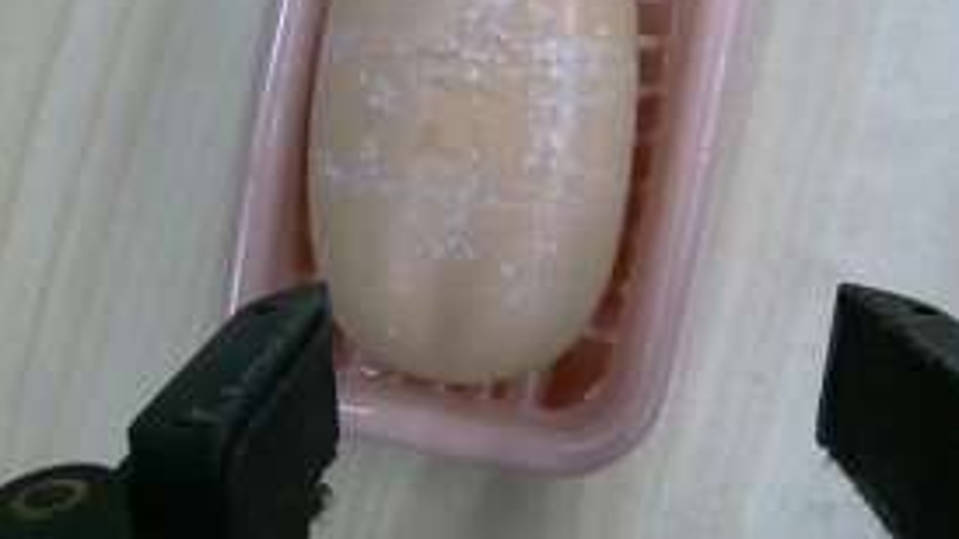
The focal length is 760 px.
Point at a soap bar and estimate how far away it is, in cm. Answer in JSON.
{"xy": [474, 78], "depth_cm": 12.5}
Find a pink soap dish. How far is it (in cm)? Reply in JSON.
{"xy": [554, 421], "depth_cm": 14.2}
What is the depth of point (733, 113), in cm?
16.7
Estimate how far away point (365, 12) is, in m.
0.128
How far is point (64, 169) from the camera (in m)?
0.177
